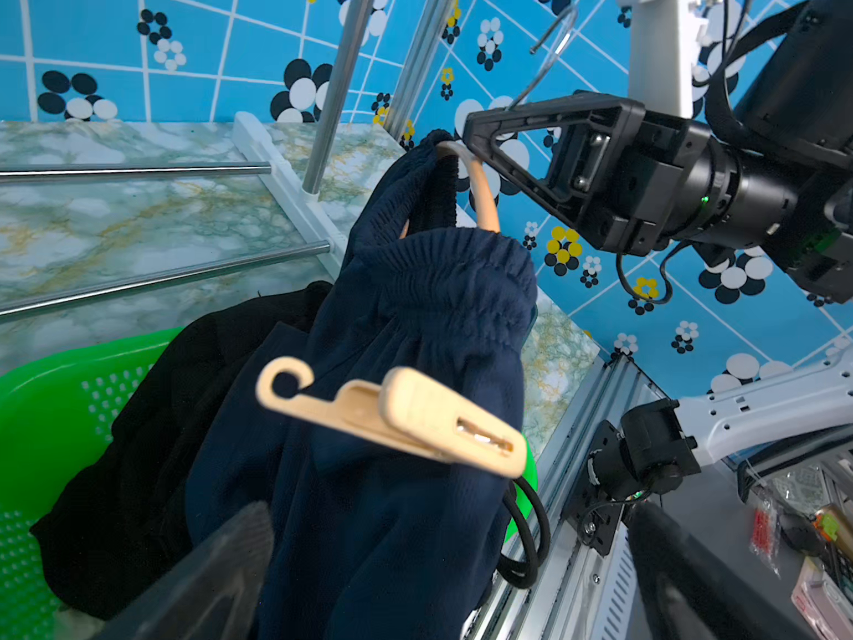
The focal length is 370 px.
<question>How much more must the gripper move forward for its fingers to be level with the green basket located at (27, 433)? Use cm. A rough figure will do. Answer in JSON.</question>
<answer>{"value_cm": 12}</answer>
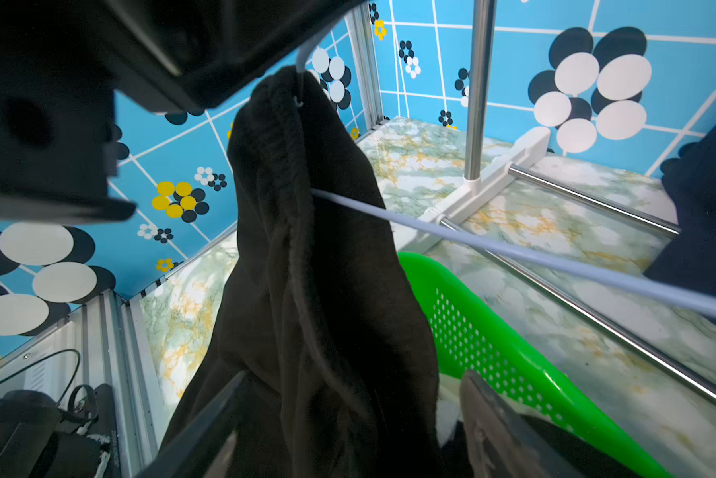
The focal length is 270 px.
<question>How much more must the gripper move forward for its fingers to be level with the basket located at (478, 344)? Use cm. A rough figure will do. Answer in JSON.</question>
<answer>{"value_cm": 11}</answer>
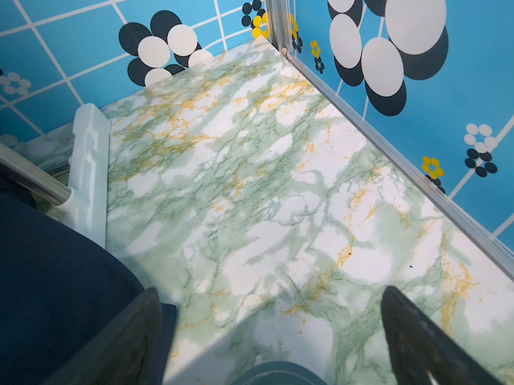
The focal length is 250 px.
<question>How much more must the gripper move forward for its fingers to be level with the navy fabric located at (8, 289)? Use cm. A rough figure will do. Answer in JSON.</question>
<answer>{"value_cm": 6}</answer>
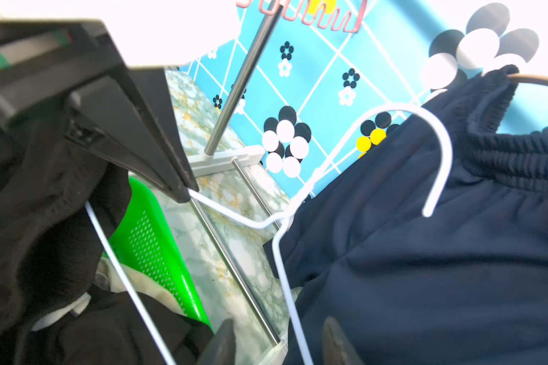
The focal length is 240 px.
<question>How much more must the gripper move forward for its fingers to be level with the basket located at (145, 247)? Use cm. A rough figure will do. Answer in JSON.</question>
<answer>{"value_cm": 21}</answer>
